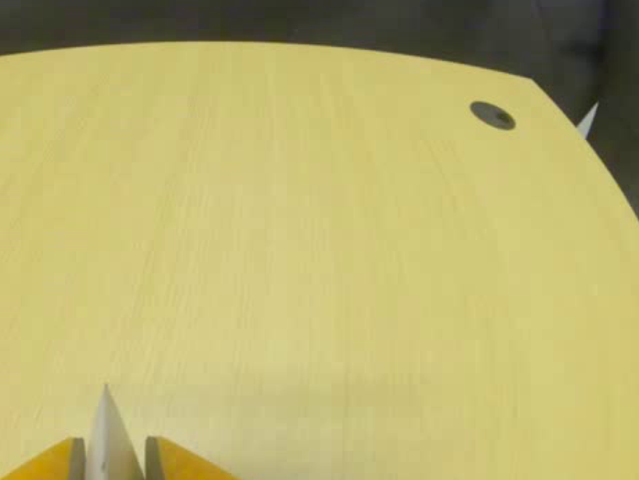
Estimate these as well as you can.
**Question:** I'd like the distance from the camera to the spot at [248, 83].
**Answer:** 16 inches or so.

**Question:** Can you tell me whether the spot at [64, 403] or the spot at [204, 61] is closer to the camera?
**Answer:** That would be the spot at [64, 403].

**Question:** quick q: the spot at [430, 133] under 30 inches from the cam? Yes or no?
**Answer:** yes

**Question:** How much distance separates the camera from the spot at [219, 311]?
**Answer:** Somewhere near 9 inches.

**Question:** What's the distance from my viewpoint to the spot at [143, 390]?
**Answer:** I'd say 8 inches.

